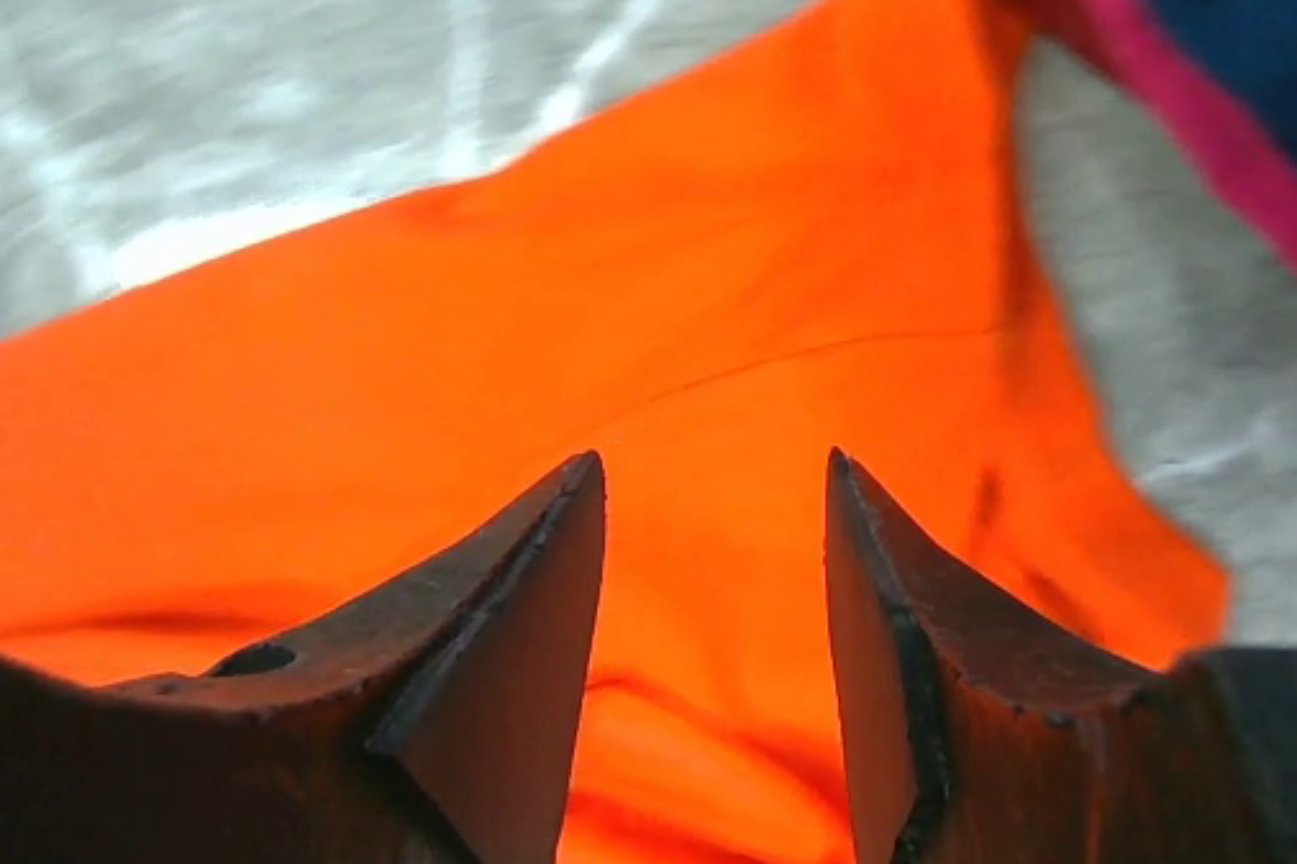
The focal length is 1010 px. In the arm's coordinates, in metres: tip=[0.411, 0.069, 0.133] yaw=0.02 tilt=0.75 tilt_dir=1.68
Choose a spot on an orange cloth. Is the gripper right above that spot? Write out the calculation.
Orange cloth: at (767, 265)
Spot straight below the gripper: (770, 369)
Error right in the image ≈ 0.000 m
Error up in the image ≈ 0.027 m
Image right, in the arm's axes = (cos(yaw), sin(yaw)) = (cos(0.02), sin(0.02)) = (1.000, 0.020)
Image up, in the arm's axes = (-sin(yaw), cos(yaw)) = (-0.020, 1.000)
Move = error right × image right + error up × image up = 0.000 × (1.000, 0.020) + 0.027 × (-0.020, 1.000) = (-0.001, 0.027) m
Goal = tip + move = (0.411, 0.069) + (-0.001, 0.027) = (0.410, 0.096) m
Length of the move = √((-0.001)² + 0.027²) = 0.027 m
Lined up (within 0.02 m)? 0.027 ≥ 0.02, so no
